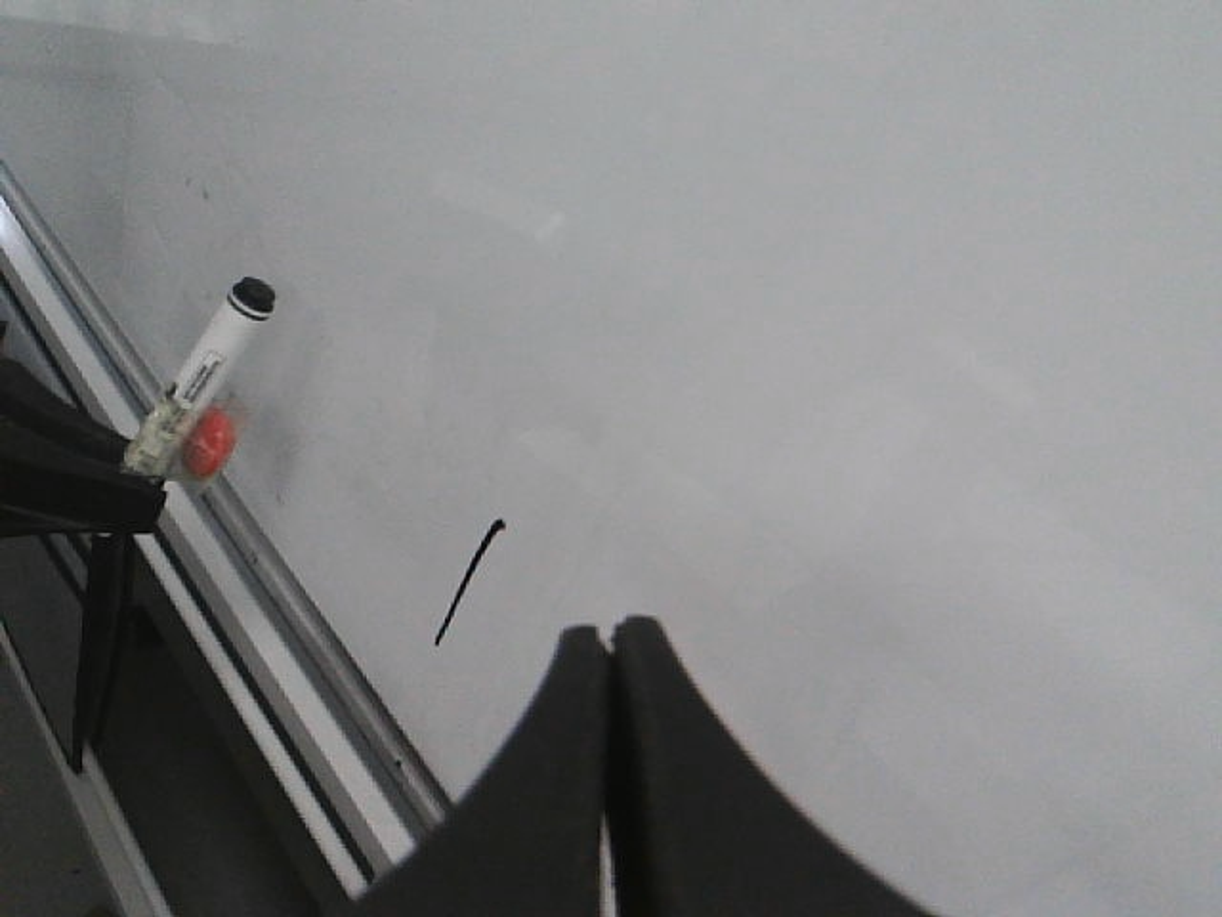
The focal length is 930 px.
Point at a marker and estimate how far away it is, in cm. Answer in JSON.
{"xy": [249, 304], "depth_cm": 33.8}
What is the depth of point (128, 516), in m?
0.35
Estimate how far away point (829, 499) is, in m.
0.22
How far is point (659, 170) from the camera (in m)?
0.24
